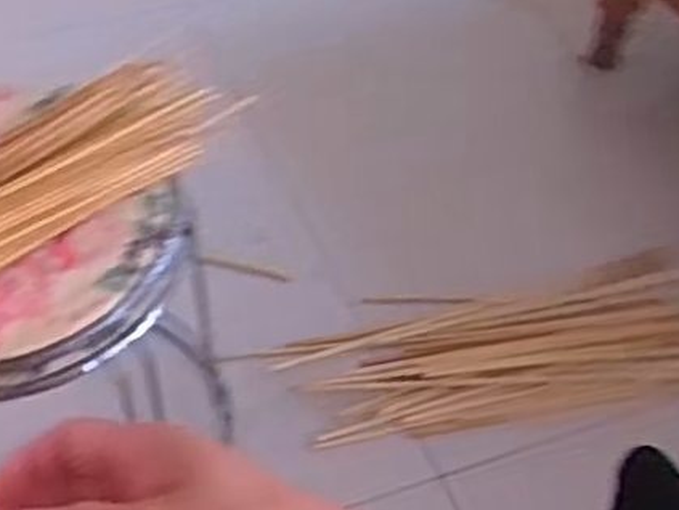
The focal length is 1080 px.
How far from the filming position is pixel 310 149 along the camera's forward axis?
1.440m

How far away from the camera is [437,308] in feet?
3.640

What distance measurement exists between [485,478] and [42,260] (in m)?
0.474

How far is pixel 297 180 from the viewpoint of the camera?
4.645 ft

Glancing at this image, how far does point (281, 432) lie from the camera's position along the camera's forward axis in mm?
1058

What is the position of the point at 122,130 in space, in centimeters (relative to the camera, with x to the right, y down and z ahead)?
(-16.2, -9.3, 80.3)

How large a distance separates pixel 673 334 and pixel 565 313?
0.344 ft

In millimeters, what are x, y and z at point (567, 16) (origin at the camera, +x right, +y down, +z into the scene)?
(294, -309, 1439)

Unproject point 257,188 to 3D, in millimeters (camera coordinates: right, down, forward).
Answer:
(-110, -88, 1438)

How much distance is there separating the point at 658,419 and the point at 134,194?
595mm

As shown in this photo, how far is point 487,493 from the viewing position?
39.54 inches

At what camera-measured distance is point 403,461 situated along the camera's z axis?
1.028 m

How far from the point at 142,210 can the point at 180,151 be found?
54mm

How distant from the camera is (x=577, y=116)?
146.2 centimetres

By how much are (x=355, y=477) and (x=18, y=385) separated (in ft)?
1.377

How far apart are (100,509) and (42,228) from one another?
429 mm

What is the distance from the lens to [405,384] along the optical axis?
1068mm

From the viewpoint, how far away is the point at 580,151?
1480mm
